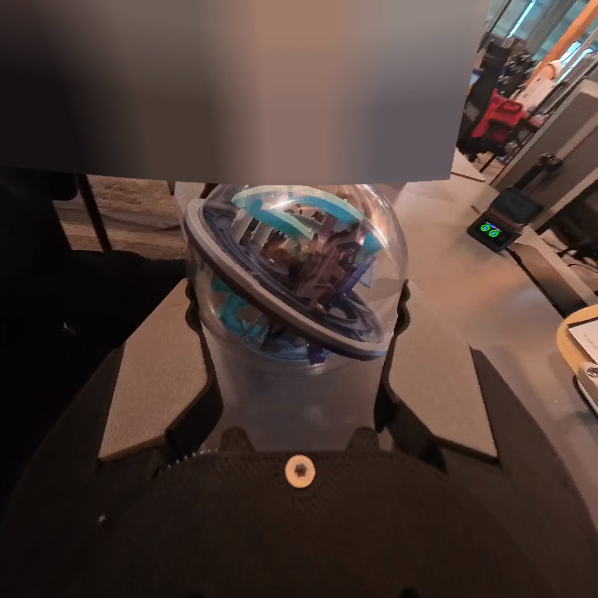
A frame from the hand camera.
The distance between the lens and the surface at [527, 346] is thirty-five centimetres.
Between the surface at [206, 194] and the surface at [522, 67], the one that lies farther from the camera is the surface at [522, 67].
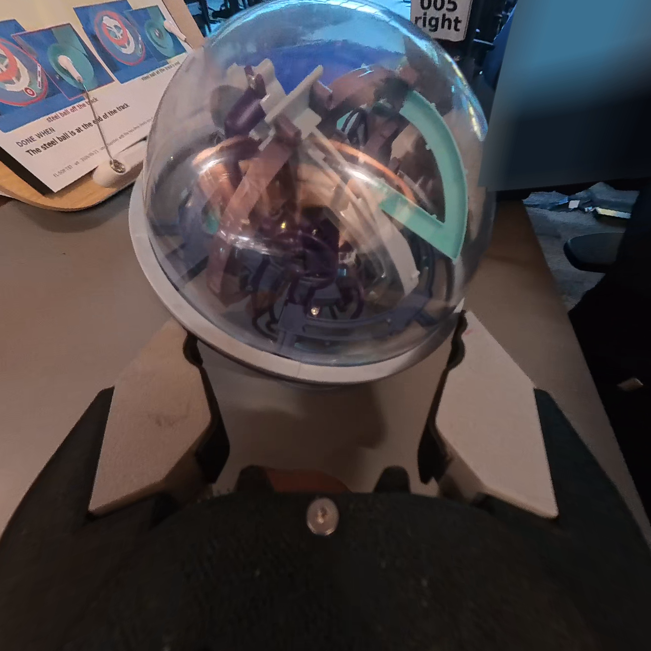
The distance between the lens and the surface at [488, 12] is one hundred six centimetres.
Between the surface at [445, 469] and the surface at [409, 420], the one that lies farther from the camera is the surface at [409, 420].
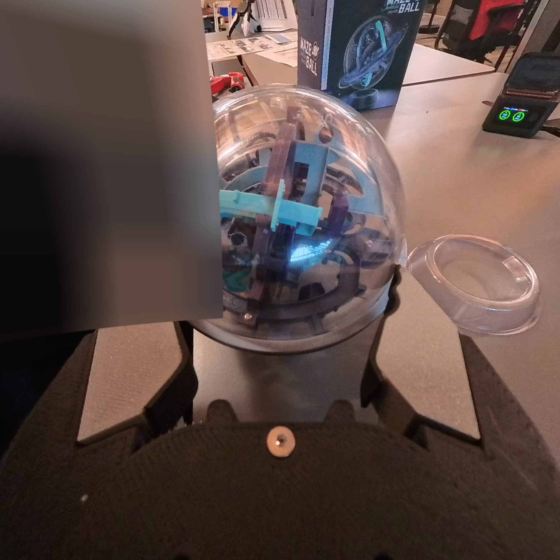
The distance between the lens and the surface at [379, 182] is twelve centimetres.
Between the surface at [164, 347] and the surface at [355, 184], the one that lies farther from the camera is the surface at [355, 184].
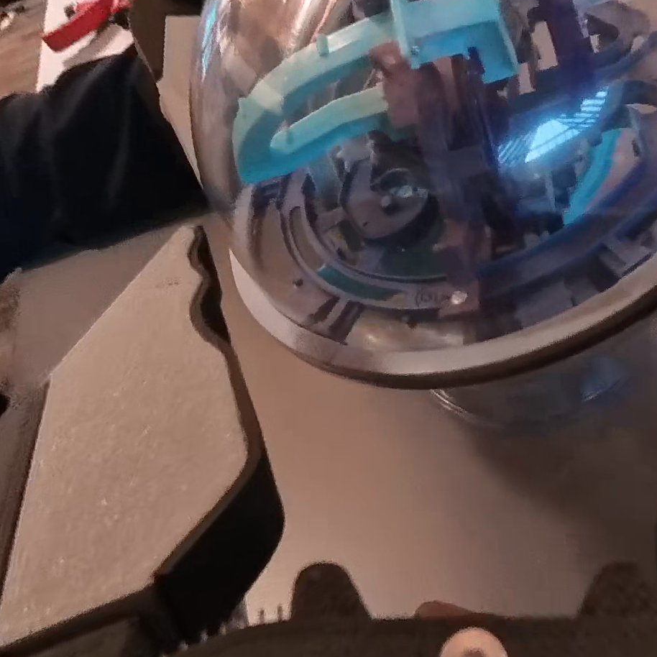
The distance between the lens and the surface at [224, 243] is thirty-five centimetres.
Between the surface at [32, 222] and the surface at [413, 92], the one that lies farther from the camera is the surface at [32, 222].
